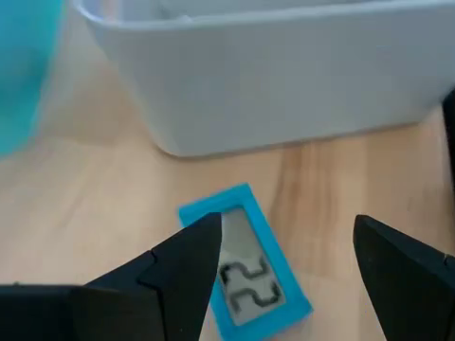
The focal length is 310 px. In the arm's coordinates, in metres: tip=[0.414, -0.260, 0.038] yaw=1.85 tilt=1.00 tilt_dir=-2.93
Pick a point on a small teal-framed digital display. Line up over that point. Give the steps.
Small teal-framed digital display: at (246, 278)
Spot straight below the gripper: (277, 252)
Error right in the picture ~ -0.012 m
Error up in the picture ~ -0.010 m
Picture right, in the arm's axes = (cos(yaw), sin(yaw)) = (cos(1.85), sin(1.85)) = (-0.276, 0.961)
Picture up, in the arm's axes = (-sin(yaw), cos(yaw)) = (-0.961, -0.276)
Move = error right * picture right + error up * picture up = -0.012 * (-0.276, 0.961) + (-0.010) * (-0.961, -0.276) = (0.013, -0.009) m
New position = tip + move = (0.414, -0.260) + (0.013, -0.009) = (0.427, -0.269) m
Distance to move = sqrt(0.013**2 + (-0.009)**2) = 0.016 m
Lined up already (within 0.02 m)? 0.016 < 0.02, so yes
